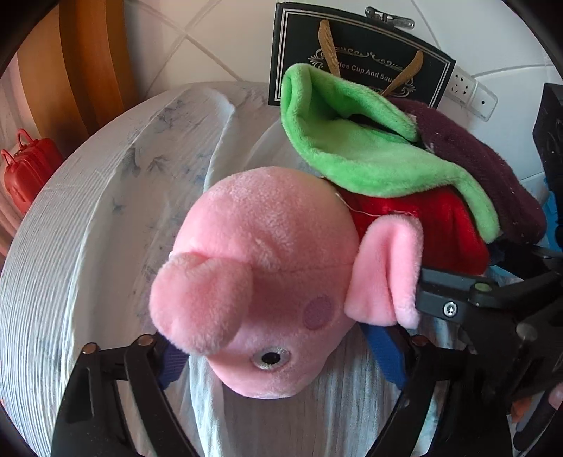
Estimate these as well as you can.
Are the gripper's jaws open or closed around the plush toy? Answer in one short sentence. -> The gripper's jaws are open.
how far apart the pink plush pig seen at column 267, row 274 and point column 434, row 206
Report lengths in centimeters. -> 8.1
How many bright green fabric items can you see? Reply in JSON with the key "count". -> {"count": 1}
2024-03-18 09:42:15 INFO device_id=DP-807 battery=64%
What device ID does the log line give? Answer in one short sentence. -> The device ID in the log line is DP-807.
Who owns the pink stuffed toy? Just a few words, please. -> Can't tell from the photo.
